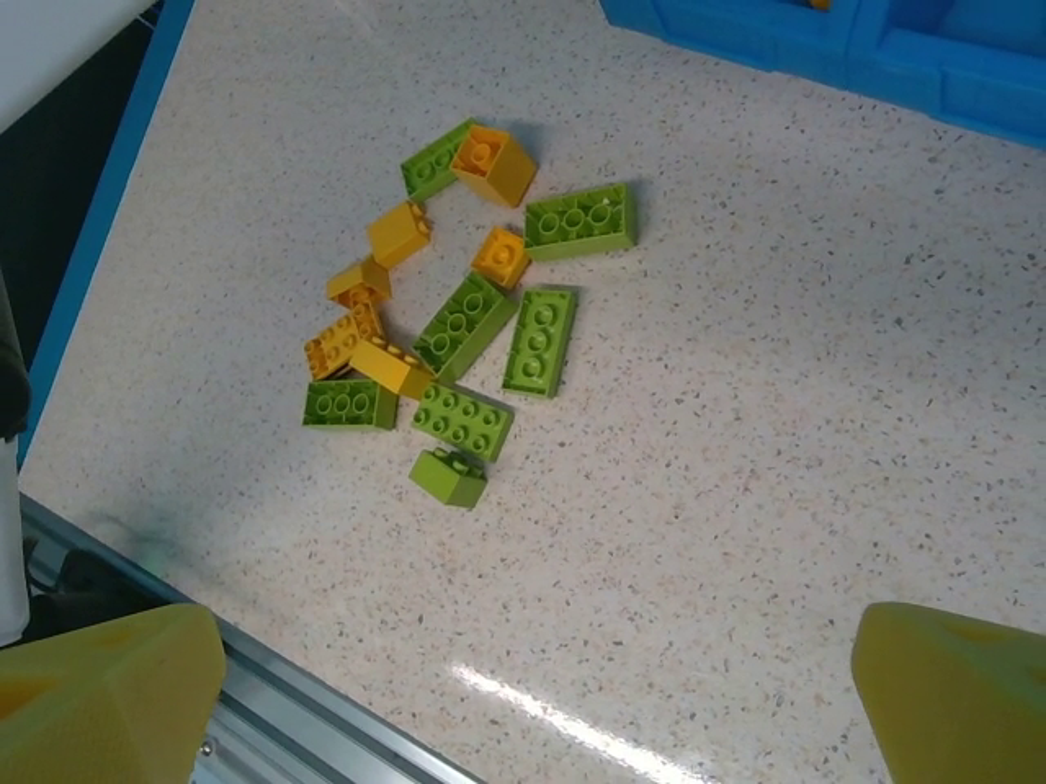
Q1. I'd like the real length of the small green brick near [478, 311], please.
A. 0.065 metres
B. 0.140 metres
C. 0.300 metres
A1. A.

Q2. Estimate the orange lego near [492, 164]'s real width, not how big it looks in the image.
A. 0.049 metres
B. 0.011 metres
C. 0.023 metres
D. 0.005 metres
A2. A.

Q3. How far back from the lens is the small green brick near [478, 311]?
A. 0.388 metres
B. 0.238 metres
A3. A.

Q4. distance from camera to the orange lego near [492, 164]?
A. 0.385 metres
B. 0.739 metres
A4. A.

